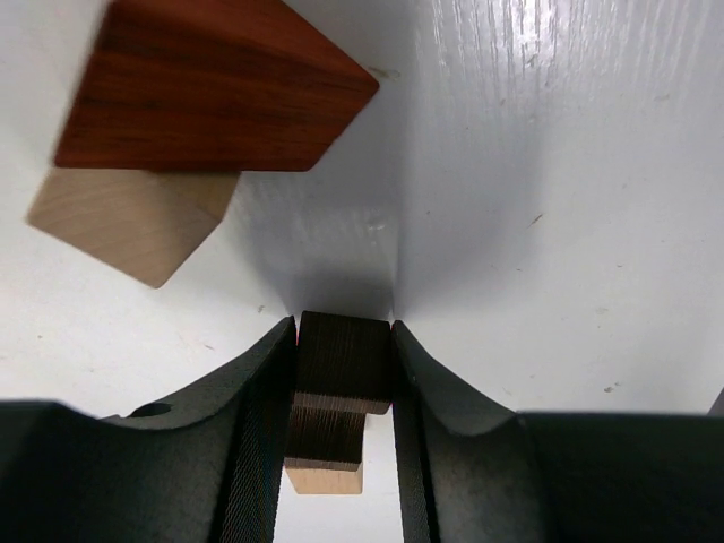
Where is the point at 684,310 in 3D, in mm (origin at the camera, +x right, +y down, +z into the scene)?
(109, 12, 147)

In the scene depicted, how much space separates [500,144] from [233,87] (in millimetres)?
63

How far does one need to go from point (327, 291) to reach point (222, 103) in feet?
0.260

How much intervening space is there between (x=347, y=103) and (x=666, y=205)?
8.9 centimetres

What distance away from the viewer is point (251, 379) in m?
0.092

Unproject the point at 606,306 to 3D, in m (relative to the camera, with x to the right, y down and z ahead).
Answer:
(0.082, 0.011, 0.146)

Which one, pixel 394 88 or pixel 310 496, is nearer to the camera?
pixel 394 88

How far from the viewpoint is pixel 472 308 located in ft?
0.489

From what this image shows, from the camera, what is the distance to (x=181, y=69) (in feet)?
0.210

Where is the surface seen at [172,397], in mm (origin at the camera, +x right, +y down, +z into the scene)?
(-36, 23, 84)

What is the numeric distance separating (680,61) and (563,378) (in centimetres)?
12.5

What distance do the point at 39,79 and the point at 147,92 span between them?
0.178 ft

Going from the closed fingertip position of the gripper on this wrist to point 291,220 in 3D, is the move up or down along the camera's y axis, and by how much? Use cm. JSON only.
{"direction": "up", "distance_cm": 3.3}

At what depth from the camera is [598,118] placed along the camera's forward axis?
0.327 feet

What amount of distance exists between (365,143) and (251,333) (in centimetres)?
8.8

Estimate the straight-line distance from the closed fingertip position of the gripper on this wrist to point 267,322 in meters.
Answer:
0.029

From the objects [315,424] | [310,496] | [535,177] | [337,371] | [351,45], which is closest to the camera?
[351,45]

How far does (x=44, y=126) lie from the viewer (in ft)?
0.344

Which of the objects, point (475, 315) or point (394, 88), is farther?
point (475, 315)

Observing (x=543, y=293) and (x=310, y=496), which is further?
(x=310, y=496)

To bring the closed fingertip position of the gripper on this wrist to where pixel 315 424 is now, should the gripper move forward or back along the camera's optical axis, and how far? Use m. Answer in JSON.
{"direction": "forward", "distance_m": 0.019}

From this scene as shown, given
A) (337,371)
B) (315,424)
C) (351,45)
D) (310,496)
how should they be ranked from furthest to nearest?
(310,496) → (315,424) → (337,371) → (351,45)

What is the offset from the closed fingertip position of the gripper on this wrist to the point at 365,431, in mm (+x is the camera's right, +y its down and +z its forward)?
(9, 60, 70)

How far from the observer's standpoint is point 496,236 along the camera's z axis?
0.126 m

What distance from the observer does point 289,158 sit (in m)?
0.102

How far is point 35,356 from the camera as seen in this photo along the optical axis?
17.9 cm

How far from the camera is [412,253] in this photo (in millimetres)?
132
